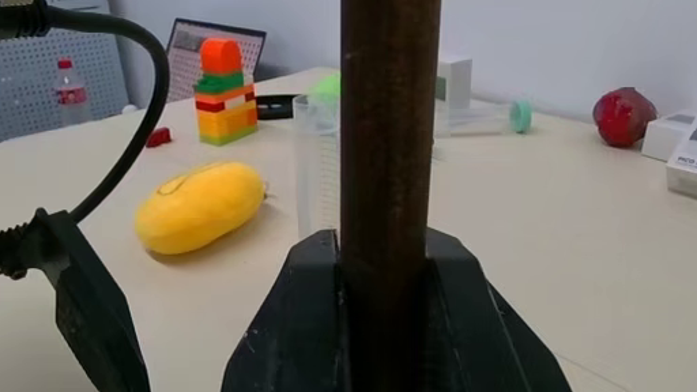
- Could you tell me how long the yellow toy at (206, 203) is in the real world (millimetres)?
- 102 millimeters.
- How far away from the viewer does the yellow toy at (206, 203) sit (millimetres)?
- 380 millimeters.
